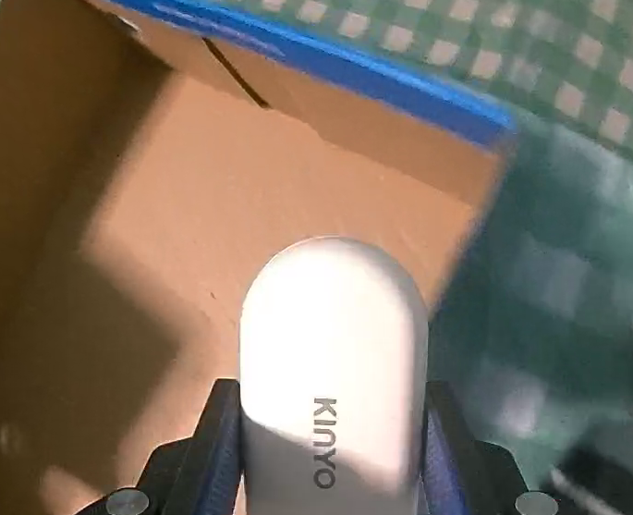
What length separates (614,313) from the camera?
0.775 feet

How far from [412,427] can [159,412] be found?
0.695 ft

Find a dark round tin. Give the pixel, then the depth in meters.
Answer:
[614,478], 0.225 meters

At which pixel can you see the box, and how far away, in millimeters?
(58, 210), 306 millimeters

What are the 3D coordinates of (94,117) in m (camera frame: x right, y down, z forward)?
(-0.127, -0.079, 0.302)

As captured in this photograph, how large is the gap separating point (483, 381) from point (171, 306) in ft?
0.518

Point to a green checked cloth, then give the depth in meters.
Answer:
(631, 53), 0.554 meters

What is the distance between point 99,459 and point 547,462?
0.760 feet

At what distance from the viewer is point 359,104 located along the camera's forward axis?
0.204 m

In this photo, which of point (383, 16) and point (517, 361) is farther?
point (383, 16)

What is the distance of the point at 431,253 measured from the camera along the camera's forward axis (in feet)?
0.860

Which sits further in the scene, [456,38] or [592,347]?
[456,38]

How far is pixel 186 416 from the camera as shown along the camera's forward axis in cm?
27.7

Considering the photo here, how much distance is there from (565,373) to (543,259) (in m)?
0.054

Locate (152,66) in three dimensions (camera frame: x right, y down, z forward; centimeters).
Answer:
(-9.4, -10.9, 30.5)

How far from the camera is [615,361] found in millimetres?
233

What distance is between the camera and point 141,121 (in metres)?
0.302

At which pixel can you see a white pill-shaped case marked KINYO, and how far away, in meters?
[331,406], 0.098 meters

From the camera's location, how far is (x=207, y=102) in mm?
295

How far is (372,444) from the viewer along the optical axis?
9.8 centimetres

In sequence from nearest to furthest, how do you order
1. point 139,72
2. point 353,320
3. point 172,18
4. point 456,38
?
1. point 353,320
2. point 172,18
3. point 139,72
4. point 456,38
